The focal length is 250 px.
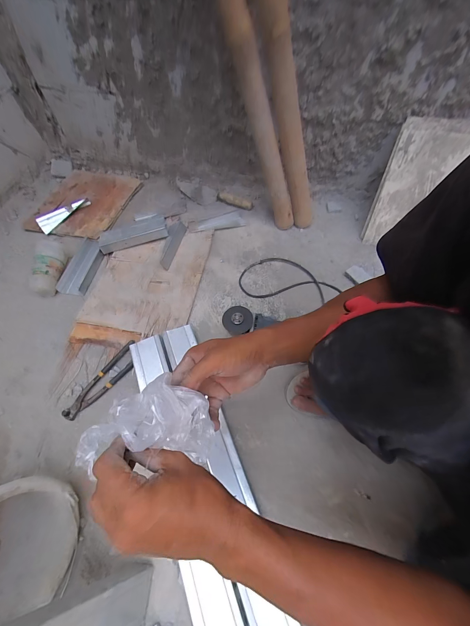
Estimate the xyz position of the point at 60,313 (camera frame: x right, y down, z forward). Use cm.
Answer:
(-50.0, 0.1, 73.1)

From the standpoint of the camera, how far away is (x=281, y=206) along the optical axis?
0.810 meters

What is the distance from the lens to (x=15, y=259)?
0.862 metres

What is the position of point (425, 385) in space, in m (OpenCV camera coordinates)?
(0.124, 0.048, 0.166)

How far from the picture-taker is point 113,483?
20.5cm

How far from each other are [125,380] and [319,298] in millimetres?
561

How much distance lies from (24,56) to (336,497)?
1.554 meters

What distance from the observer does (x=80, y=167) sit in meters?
1.108

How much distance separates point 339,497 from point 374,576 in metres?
0.346

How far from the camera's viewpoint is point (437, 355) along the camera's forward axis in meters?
0.170

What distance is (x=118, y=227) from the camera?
0.819 meters

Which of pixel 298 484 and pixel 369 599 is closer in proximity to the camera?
pixel 369 599

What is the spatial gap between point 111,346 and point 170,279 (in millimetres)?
248

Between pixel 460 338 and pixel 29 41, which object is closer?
pixel 460 338

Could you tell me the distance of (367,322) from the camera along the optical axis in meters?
0.205

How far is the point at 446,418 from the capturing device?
0.538 feet

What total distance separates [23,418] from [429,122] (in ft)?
4.045

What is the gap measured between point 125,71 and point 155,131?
16.2 cm

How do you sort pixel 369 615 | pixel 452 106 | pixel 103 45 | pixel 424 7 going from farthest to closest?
pixel 103 45 → pixel 452 106 → pixel 424 7 → pixel 369 615

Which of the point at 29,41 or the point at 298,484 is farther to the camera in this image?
the point at 29,41

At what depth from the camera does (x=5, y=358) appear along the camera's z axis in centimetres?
67.7

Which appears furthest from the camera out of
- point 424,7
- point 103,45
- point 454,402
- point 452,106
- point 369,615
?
point 103,45

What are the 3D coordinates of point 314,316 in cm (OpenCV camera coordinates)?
(11.3, 0.5, 36.2)
